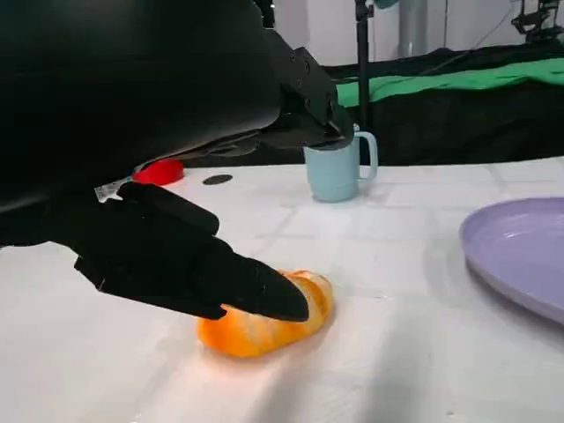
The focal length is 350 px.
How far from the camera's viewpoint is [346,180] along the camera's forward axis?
0.482 meters

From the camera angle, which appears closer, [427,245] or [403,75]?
[427,245]

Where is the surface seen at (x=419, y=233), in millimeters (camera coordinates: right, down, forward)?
(144, 23, 377)

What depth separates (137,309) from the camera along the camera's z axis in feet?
1.039

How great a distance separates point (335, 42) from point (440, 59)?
717 mm

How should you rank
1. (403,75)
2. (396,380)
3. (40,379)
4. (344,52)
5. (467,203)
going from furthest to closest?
(344,52) → (403,75) → (467,203) → (40,379) → (396,380)

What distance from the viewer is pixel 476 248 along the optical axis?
0.311 m

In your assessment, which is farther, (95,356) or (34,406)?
(95,356)

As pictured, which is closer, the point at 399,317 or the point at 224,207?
the point at 399,317

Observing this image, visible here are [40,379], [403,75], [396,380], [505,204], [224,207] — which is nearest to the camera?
[396,380]

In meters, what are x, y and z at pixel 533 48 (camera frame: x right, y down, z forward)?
(0.721, -0.484, 1.001)

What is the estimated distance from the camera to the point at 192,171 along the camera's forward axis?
0.756 meters

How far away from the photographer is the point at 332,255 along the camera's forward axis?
1.185 ft

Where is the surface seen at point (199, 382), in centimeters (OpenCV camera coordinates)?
(-5.8, 11.4, 23.1)

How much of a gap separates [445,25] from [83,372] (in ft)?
7.340

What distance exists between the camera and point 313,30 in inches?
65.33

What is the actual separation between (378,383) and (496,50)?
3.982 ft

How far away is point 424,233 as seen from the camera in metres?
0.377

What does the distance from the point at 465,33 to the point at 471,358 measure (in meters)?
2.132

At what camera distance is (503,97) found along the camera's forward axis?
2.295ft

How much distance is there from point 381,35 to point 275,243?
1498 millimetres

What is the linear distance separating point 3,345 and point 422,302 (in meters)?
0.353

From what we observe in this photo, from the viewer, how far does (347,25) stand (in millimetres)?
1599
